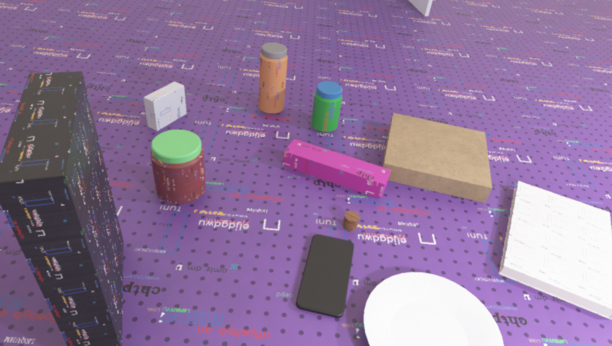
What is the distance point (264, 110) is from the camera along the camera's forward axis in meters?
1.02

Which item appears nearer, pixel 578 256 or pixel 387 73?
pixel 578 256

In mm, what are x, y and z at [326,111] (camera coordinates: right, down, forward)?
(44, -132, 946)

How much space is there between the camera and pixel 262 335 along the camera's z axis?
597 millimetres

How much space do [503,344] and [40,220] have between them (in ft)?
1.89

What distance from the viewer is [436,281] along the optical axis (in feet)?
2.21

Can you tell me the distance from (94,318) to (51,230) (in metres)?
0.15

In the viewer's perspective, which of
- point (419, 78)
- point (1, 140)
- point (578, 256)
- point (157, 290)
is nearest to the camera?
point (157, 290)

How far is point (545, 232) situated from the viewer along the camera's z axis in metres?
0.78

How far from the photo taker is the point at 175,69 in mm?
1144

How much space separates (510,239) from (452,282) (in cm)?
16.0

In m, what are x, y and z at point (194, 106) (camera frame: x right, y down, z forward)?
(-0.257, -0.154, 1.019)

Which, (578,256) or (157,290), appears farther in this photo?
(578,256)

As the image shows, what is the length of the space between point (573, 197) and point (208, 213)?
72.3 centimetres

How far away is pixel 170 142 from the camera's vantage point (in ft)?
2.40

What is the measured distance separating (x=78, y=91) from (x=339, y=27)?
3.723 feet

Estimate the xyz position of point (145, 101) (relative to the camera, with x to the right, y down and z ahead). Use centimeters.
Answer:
(-32.7, -14.5, 89.8)

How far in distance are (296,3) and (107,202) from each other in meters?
1.25

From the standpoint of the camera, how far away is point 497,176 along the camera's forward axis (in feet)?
3.04

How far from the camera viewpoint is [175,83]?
948 millimetres

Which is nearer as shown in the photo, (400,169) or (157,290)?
(157,290)

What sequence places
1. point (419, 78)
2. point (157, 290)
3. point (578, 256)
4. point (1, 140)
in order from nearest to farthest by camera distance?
1. point (157, 290)
2. point (578, 256)
3. point (1, 140)
4. point (419, 78)

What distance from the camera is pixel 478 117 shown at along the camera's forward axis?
110.7cm
